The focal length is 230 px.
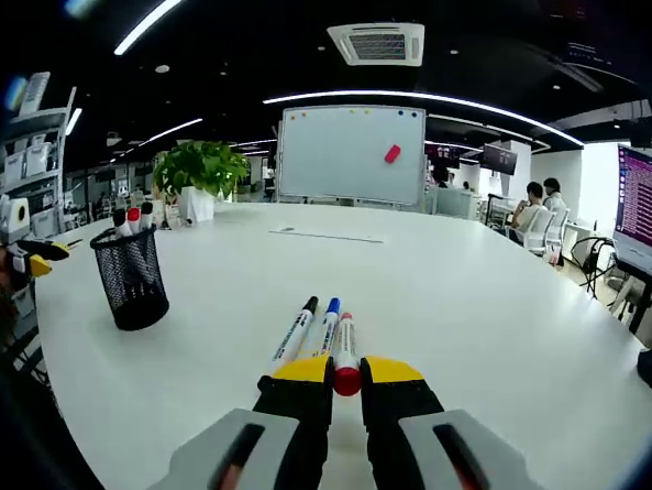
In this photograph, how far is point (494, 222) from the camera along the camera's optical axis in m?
2.869

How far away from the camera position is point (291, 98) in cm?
374.4

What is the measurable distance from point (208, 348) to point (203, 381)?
40 millimetres

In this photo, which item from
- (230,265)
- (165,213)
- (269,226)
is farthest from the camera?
(165,213)

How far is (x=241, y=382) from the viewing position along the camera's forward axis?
0.461 feet

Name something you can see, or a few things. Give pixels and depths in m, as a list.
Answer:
- blue marker (328, 324): 0.200 m
- whiteboard (350, 153): 1.301 m
- worktop (464, 303): 0.249 m
- black marker (296, 329): 0.190 m
- red marker (345, 351): 0.123 m

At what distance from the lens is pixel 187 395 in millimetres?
118

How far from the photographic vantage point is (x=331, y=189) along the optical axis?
4.584 feet

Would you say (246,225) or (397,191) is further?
(397,191)

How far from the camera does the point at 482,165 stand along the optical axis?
2566mm

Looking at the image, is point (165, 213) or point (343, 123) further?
point (343, 123)

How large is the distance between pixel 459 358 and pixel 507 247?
0.552 meters

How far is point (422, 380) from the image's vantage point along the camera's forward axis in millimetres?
73

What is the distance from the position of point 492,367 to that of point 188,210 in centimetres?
87.1

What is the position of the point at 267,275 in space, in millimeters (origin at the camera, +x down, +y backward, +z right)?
(45, -331, -86)

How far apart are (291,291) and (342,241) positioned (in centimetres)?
24.9

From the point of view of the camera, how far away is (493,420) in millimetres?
91

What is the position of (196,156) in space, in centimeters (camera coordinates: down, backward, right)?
(-28.6, -62.8, -42.3)
